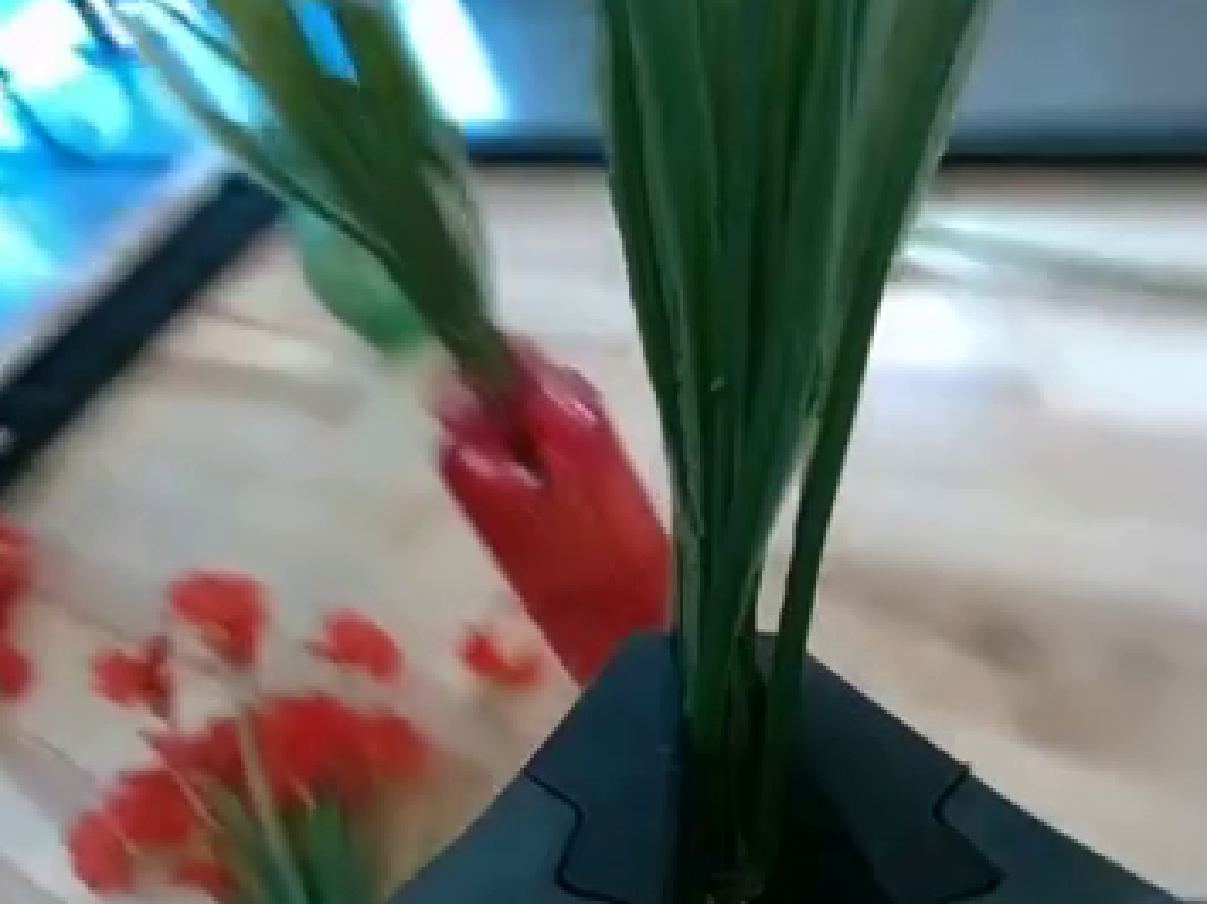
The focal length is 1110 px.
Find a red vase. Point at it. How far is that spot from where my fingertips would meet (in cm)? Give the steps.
Where the fingertips would meet: at (730, 691), depth: about 10.9 cm
Red vase: at (535, 460), depth: about 30.3 cm
Forward = object depth - fingertip depth = 30.3 - 10.9 = 19.4 cm
Right of the fingertips: about -3.4 cm
Down from the fingertips: about -3.0 cm
Distance = sqrt(forward^2 + right^2 + down^2) = sqrt(19.4^2 + (-3.4)^2 + (-3.0)^2) = 19.9 cm
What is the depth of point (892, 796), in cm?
7.2
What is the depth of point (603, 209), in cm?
59.4
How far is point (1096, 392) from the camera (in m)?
0.39
